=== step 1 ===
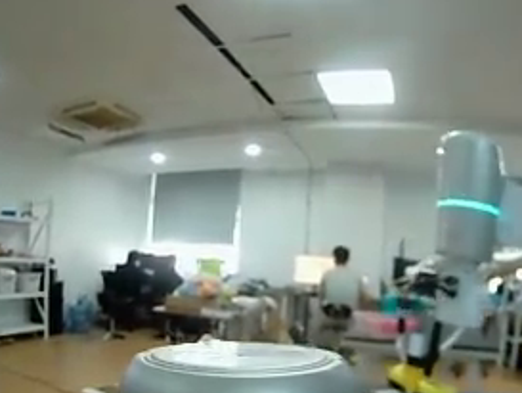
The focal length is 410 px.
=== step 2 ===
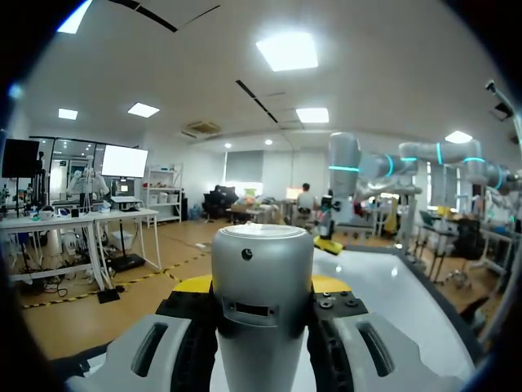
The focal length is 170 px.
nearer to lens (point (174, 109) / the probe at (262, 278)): the probe at (262, 278)
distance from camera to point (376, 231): 4.07 m
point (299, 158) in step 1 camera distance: 5.27 m
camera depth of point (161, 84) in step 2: 1.87 m
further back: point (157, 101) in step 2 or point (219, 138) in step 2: point (219, 138) in step 2
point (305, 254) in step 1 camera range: 5.24 m
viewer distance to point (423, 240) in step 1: 4.88 m
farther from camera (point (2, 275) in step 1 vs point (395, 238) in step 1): point (395, 238) in step 1
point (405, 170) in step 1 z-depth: 5.13 m
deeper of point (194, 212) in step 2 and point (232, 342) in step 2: point (194, 212) in step 2
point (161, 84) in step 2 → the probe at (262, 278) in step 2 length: 3.06 m
